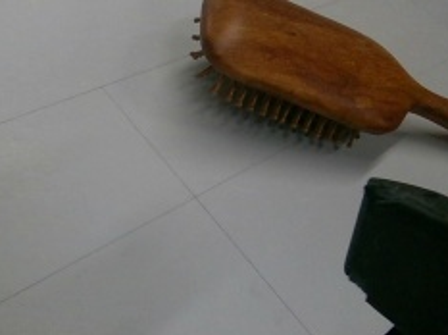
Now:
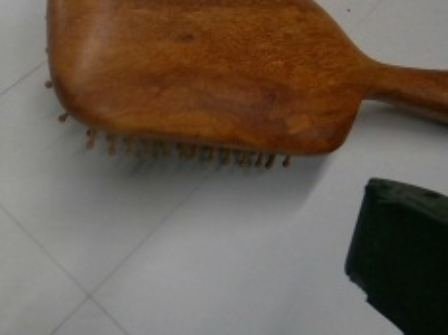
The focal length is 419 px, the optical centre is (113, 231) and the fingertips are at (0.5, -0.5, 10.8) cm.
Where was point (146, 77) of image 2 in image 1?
[264, 47]
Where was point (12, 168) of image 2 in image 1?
[150, 111]
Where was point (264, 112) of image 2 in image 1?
[339, 89]
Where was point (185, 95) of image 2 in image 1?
[287, 64]
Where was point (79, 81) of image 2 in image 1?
[221, 41]
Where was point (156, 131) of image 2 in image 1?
[265, 82]
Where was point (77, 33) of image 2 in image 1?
[224, 16]
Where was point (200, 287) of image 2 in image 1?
[277, 212]
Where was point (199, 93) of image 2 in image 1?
[296, 65]
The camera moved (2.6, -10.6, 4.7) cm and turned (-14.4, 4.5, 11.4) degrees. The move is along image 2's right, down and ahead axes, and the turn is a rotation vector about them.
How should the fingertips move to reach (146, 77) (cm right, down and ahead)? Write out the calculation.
In image 1: (264, 47)
Lens distortion: small
Corrected for the turn = (264, 47) rotated by (14.4, -4.5, -11.4) degrees = (194, -119)
Disparity in y = -119 - 77 = -196 px
Pixels from centre = -119 - 231 = -350 px
Depth = (focal length × move down - pixels from centre × move ahead) / disparity = (419 × (-10.6) - (-350) × 4.7) / (-196) = (-4441.4 - (-1645)) / (-196) = -2796.4 / (-196) = 14.3 cm
Right of the camera = (x - centre x) × depth / focal length = (146 - 113) × 14.3 / 419 = 1.1 cm
Down from the camera = (y - centre y) × depth / focal length = (77 - 231) × 14.3 / 419 = -5.3 cm
Offset = (right, down, depth) - fingertips = (1.1, -5.3, 14.3) - (0.5, -0.5, 10.8) = (0.6, -4.8, 3.5) cm
Would closing now pinch that exact spot? no
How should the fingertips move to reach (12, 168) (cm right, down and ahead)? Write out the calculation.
In image 1: (150, 111)
Lens distortion: small
Corrected for the turn = (150, 111) rotated by (14.4, -4.5, -11.4) degrees = (81, -16)
Disparity in y = -16 - 168 = -184 px
Pixels from centre = -16 - 231 = -247 px
Depth = (focal length × move down - pixels from centre × move ahead) / disparity = (419 × (-10.6) - (-247) × 4.7) / (-184) = (-4441.4 - (-1160.9)) / (-184) = -3280.5 / (-184) = 17.8 cm
Right of the camera = (x - centre x) × depth / focal length = (12 - 113) × 17.8 / 419 = -4.3 cm
Down from the camera = (y - centre y) × depth / focal length = (168 - 231) × 17.8 / 419 = -2.7 cm
Offset = (right, down, depth) - fingertips = (-4.3, -2.7, 17.8) - (0.5, -0.5, 10.8) = (-4.8, -2.2, 7.0) cm
Would closing now pinch that exact spot? no
